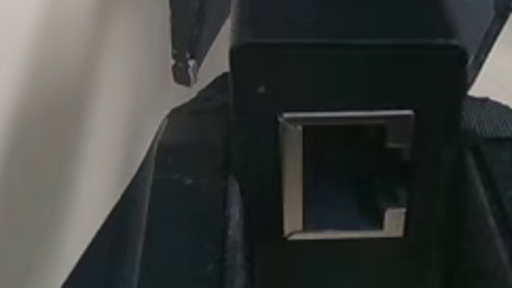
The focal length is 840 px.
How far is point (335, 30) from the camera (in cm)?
7.2
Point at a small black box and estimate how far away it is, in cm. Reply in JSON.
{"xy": [348, 54], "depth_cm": 7.1}
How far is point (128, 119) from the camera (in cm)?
25.4
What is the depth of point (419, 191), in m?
0.07
